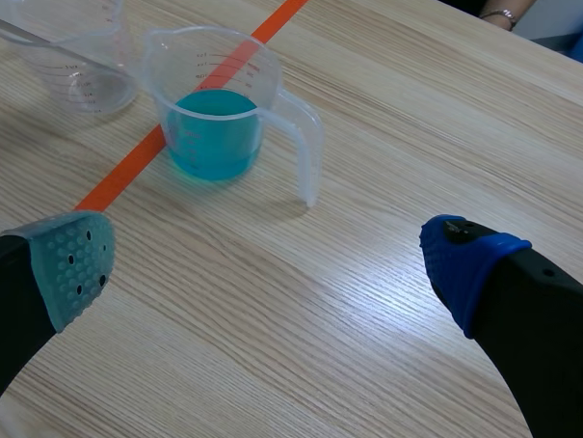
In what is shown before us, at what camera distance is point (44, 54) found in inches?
10.68

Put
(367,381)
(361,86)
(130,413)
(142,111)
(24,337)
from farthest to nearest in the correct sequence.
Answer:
(361,86) → (142,111) → (367,381) → (130,413) → (24,337)

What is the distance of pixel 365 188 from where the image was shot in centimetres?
33.3

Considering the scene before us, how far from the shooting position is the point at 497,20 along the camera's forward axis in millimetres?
608

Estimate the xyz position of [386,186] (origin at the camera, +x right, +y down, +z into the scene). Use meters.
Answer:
(0.085, -0.029, 0.336)

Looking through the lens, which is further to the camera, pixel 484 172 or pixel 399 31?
pixel 399 31

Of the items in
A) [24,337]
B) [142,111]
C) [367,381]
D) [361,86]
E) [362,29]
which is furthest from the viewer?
[362,29]

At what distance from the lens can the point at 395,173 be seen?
34.3 cm

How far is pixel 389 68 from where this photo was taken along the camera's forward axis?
1.323 feet

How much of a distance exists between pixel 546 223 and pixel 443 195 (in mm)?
99

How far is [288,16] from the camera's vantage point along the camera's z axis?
1.394 ft

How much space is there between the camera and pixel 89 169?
0.32m

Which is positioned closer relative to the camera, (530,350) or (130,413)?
(530,350)

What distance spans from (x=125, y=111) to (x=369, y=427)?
32.9cm

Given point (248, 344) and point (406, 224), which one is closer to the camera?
point (248, 344)

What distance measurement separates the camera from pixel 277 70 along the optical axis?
0.896ft

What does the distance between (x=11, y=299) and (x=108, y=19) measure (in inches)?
12.72

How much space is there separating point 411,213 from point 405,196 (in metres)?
0.02

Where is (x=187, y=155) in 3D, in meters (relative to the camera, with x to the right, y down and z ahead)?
(-0.079, -0.048, 0.290)

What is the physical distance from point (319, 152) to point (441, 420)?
21.0cm

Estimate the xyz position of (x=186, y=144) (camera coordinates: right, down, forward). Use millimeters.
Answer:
(-76, -54, 275)

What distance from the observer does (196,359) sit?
260mm

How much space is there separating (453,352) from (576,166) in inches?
9.59
